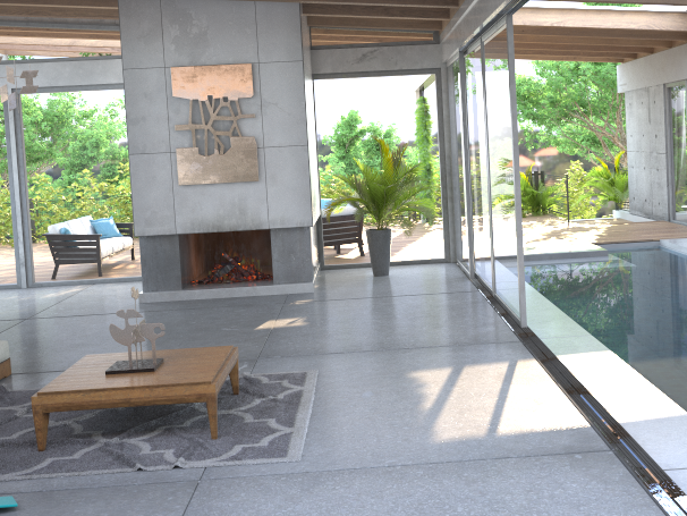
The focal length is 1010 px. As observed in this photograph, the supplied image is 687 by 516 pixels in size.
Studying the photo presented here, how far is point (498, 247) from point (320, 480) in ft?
17.4

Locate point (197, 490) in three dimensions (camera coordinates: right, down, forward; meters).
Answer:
(-0.72, 1.15, 5.15)

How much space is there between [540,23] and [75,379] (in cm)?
1054

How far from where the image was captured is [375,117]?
13702mm

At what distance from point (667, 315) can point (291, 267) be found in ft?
14.9

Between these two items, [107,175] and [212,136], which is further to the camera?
[107,175]

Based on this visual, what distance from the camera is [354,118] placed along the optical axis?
1371cm

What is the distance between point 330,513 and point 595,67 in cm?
1945

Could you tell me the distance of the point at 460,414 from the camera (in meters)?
6.17

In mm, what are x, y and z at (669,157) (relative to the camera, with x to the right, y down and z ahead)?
(5798, -1789, 17460)

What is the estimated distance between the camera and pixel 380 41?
1359 cm

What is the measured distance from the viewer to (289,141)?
38.1 feet

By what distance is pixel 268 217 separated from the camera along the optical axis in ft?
38.5

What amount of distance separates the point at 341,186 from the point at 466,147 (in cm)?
248

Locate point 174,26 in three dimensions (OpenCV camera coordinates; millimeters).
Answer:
(-1924, -2634, 11499)

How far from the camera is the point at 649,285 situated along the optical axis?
36.4 feet

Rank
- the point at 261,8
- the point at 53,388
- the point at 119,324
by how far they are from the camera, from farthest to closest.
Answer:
1. the point at 261,8
2. the point at 119,324
3. the point at 53,388

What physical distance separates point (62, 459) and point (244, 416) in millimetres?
1137

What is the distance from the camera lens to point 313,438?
590 cm

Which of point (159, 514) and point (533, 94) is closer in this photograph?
point (159, 514)

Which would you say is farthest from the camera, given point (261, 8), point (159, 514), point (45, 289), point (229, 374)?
point (45, 289)

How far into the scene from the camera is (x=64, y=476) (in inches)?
218

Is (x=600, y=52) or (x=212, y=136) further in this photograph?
(x=600, y=52)
